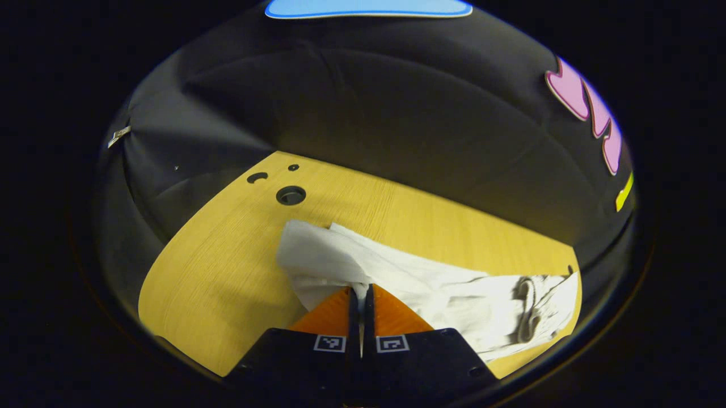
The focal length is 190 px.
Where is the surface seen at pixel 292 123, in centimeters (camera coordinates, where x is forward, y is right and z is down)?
(28.8, -13.0, -18.1)

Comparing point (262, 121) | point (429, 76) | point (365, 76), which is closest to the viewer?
point (429, 76)

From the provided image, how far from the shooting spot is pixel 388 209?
0.314 m

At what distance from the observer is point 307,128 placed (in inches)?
11.60

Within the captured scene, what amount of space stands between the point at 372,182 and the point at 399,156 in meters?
0.090

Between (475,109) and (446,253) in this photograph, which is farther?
(446,253)

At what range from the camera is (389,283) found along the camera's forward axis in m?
0.189

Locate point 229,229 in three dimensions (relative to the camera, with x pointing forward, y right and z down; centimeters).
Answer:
(22.6, -20.6, 3.7)

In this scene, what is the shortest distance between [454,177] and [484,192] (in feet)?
0.252

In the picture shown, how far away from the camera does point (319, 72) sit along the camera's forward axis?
0.181 m

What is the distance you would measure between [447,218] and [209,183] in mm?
604

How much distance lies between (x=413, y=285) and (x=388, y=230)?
111mm

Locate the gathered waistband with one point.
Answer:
[531,305]

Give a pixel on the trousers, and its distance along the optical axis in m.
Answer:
(430, 283), 0.201 m

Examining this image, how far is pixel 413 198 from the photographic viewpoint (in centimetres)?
34.5

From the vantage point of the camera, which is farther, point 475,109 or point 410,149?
point 410,149

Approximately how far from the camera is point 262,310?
154mm

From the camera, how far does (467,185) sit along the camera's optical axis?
0.970ft

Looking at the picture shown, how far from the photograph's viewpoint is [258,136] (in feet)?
1.132
